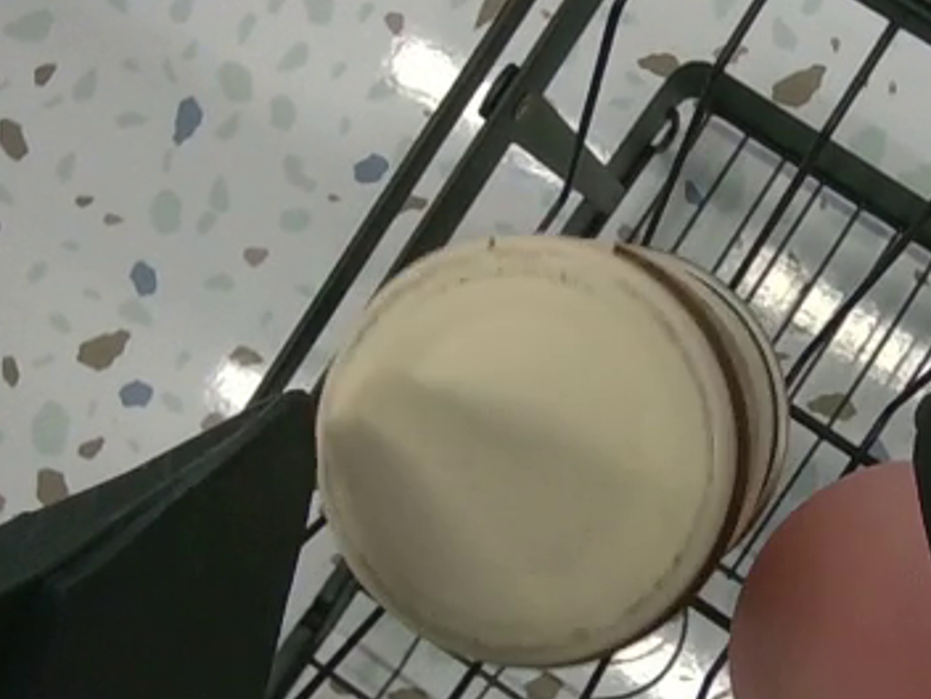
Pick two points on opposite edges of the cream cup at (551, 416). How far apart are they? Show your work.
Physical span ≈ 6.3 cm
Opposite edges: (551, 236), (551, 668)
Span in pixels = 668 − 236 = 432 px
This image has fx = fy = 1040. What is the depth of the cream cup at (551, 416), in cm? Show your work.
Depth = focal length × physical span ÷ span in pixels = 1040 × 6.3 ÷ 432 = 15.2 cm
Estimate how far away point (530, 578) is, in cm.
15.1
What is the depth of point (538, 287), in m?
0.155
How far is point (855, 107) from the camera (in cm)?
43.5
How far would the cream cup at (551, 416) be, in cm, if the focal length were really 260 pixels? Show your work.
Depth = focal length × physical span ÷ span in pixels = 260 × 6.3 ÷ 432 = 3.8 cm
